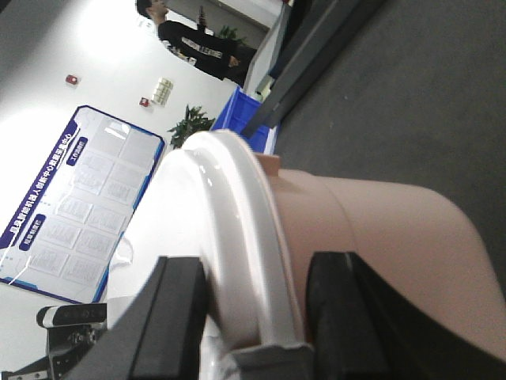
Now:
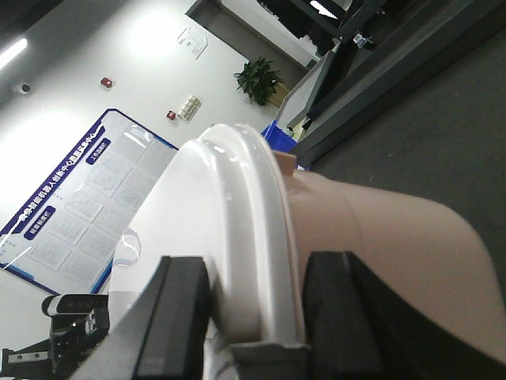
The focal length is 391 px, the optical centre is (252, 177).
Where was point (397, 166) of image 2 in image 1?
[352, 107]
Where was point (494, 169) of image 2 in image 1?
[438, 88]
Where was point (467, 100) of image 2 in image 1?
[410, 24]
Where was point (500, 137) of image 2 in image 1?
[442, 54]
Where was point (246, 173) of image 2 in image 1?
moved
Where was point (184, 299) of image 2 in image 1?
on the gripper
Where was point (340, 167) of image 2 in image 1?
[304, 120]
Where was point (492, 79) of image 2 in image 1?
out of view
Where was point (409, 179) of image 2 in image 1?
[364, 117]
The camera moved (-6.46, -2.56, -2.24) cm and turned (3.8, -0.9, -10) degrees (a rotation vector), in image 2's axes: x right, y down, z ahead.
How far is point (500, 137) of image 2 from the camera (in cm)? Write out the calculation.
Same point in image 1: (442, 54)
Lens distortion: small
With the camera's turn undone = (442, 54) rotated by (-3.8, 0.9, 10) degrees = (463, 116)
Disparity in x = 463 - 500 = -37 px
Pixels from centre = 463 - 252 = 211 px
Depth = (focal length * move right - pixels from centre * move ahead) / disparity = (391 * (-6.46) - 211 * (-2.24)) / (-37) = (-2525.86 - (-472.64)) / (-37) = -2053.22 / (-37) = 55.5 cm
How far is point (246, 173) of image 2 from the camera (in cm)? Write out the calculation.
Same point in image 1: it moved, so can't triangulate
Depth ~ 12.6 cm
